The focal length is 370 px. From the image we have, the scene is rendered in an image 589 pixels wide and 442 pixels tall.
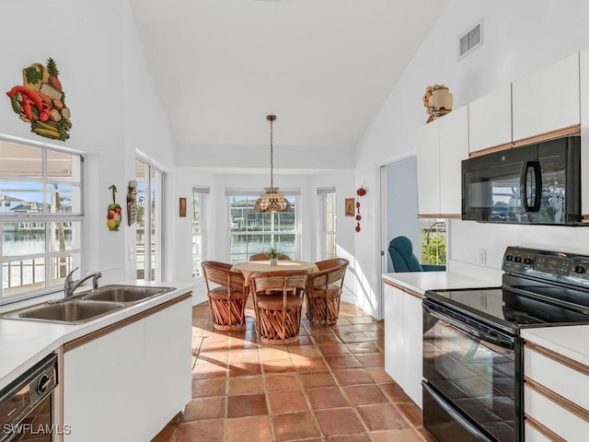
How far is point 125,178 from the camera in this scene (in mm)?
3148

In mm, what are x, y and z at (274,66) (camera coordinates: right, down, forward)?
(-218, -1699, 4121)

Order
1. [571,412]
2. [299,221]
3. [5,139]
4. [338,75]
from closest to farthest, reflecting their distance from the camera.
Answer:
1. [571,412]
2. [5,139]
3. [338,75]
4. [299,221]

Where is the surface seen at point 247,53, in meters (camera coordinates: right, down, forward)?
(-0.50, -1.75, 3.92)

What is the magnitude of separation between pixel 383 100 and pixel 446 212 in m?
2.50

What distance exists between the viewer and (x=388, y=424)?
2.51 m

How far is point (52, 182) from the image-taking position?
252cm

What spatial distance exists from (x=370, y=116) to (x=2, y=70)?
405 cm

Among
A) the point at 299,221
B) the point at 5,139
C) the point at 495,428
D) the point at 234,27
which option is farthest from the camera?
the point at 299,221

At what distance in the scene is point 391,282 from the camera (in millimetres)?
2982

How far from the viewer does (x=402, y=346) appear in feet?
9.12

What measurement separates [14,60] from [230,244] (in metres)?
4.90

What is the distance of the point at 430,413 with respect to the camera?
2283 millimetres

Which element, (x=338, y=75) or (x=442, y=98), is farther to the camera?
(x=338, y=75)

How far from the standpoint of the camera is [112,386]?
1.84 metres

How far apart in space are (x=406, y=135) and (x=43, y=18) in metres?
3.31

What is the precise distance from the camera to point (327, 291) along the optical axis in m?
4.67

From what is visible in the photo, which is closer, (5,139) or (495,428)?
(495,428)

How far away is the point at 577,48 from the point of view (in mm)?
2002

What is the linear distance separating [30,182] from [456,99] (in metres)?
3.21

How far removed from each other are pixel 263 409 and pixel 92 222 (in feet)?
6.16

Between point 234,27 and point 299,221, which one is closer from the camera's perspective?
point 234,27

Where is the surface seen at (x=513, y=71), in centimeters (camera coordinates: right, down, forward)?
(145, -99, 246)
